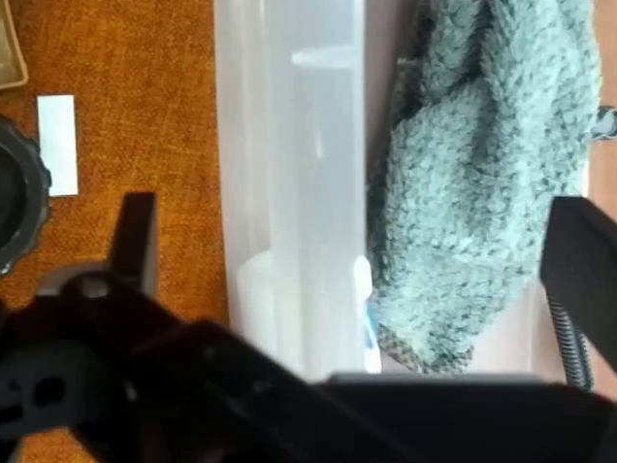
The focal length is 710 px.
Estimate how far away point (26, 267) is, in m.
0.267
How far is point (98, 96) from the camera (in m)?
0.272
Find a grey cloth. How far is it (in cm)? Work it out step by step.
Location: (500, 75)
Edges: (392, 111), (596, 110)
Apparent span = sqrt((596 - 392)^2 + (111 - 110)^2) = 204 px
Real span: about 7.4 cm
Distance = focal length * real span / apparent span = 710 * 7.4 / 204 = 25.8 cm
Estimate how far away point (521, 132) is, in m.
0.251
